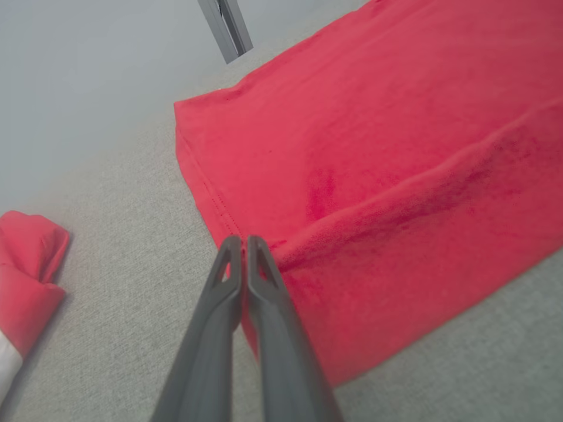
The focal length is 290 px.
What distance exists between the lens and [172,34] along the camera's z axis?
0.553m

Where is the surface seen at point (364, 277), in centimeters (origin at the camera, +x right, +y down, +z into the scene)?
(3.6, 2.9, 13.1)

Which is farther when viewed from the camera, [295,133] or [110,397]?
[295,133]

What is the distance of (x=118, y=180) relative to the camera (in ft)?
0.853

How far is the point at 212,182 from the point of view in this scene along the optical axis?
19.8 cm

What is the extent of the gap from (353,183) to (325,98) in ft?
0.276

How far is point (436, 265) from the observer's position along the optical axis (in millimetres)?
128

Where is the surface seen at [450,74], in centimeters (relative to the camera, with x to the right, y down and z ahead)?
(10.4, -8.4, 18.9)

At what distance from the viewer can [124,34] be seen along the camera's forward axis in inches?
20.28

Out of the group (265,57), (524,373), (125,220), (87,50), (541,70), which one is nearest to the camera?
(524,373)

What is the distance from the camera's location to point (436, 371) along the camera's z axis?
113mm

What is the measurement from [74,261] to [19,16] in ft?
1.683

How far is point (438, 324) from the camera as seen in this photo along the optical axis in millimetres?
119

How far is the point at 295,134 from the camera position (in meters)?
0.199

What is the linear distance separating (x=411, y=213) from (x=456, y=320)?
48mm

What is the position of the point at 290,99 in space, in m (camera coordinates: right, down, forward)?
(0.006, -0.086, 0.228)

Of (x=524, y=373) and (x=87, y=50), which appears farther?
(x=87, y=50)

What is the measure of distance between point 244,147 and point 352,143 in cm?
7.6

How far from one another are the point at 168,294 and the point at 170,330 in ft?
0.070

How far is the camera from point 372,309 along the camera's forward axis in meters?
0.124

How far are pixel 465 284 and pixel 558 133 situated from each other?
0.267 ft

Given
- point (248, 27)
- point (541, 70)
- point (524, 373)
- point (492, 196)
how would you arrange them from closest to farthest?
point (524, 373) < point (492, 196) < point (541, 70) < point (248, 27)

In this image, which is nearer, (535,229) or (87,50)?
(535,229)
